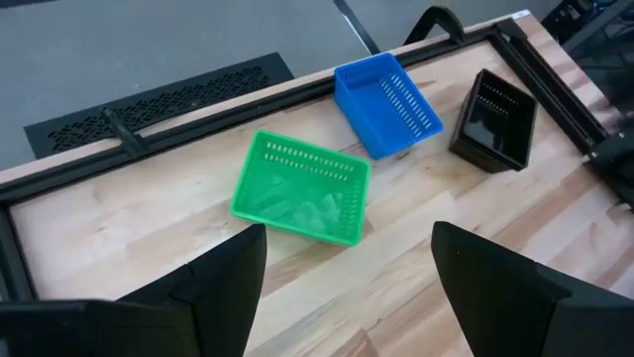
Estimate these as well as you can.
In the left-right direction, how far is the green basket located at (x=302, y=183) from the fingers?
Options: 36 millimeters right | 36 millimeters left
36 millimeters left
How far ahead along the tool axis is the green basket located at (x=302, y=183) from the TCP?
Options: 937 millimeters | 327 millimeters | 1586 millimeters | 553 millimeters
327 millimeters
